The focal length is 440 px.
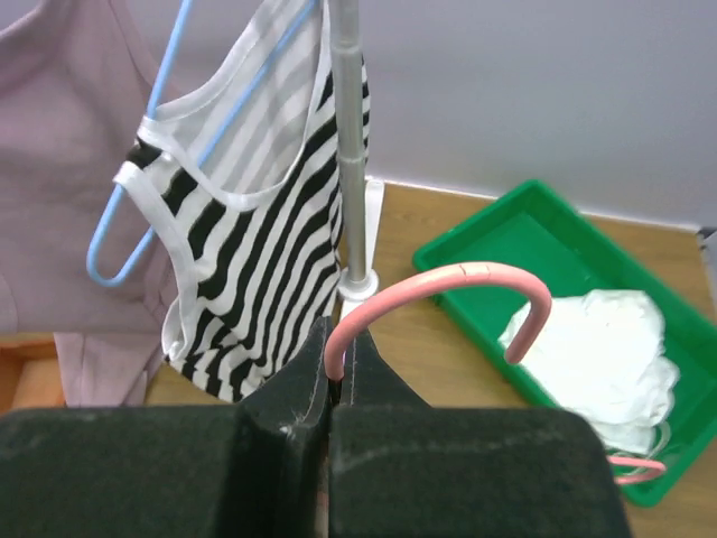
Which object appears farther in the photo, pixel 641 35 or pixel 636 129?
pixel 636 129

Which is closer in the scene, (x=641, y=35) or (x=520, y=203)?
(x=641, y=35)

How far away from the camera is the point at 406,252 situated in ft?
2.136

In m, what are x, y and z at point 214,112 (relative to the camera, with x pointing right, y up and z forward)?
(-0.094, 0.101, 0.280)

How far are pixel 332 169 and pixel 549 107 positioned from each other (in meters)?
0.314

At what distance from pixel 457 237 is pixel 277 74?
0.344m

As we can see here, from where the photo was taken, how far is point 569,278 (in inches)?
24.84

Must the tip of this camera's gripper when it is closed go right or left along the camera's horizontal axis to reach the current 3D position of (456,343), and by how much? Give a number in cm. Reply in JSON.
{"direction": "right", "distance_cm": 13.1}

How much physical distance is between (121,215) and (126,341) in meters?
0.161

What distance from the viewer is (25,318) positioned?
37.0cm

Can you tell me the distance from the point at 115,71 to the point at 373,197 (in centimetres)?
38.2

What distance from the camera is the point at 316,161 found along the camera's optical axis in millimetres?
438

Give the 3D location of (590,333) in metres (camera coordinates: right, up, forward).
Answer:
(0.300, -0.081, 0.571)

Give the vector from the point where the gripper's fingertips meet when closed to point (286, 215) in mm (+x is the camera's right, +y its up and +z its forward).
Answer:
(-64, 71, 261)

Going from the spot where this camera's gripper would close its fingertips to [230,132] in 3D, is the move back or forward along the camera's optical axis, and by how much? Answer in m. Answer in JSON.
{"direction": "forward", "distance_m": 0.155}

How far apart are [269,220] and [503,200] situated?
38.7cm

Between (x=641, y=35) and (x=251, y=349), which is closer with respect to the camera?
(x=251, y=349)

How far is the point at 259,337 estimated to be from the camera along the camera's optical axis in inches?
15.09

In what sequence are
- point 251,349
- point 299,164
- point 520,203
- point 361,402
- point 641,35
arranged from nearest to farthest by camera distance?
point 361,402
point 251,349
point 299,164
point 641,35
point 520,203

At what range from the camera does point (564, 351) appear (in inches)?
21.89

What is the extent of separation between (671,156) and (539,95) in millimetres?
212

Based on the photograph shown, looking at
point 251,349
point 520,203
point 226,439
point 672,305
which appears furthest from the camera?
point 520,203

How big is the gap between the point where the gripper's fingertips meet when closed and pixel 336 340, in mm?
48

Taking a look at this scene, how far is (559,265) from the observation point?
64.2 cm

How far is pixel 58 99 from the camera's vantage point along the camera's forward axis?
35.2 cm

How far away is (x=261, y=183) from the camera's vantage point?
0.358 m

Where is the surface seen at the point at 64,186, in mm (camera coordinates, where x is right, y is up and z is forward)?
(-268, 77, 393)
